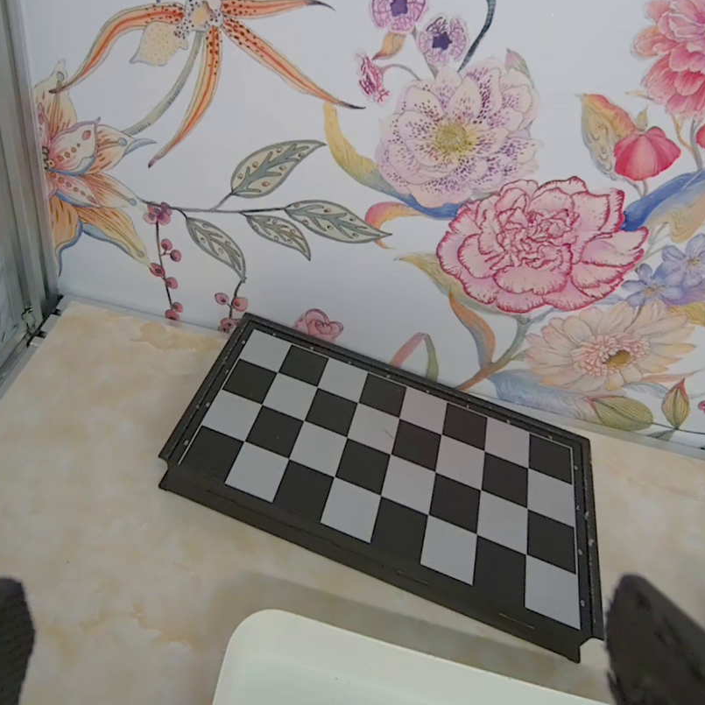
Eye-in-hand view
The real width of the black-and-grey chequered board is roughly 16.0 centimetres.
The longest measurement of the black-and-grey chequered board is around 31.0 centimetres.
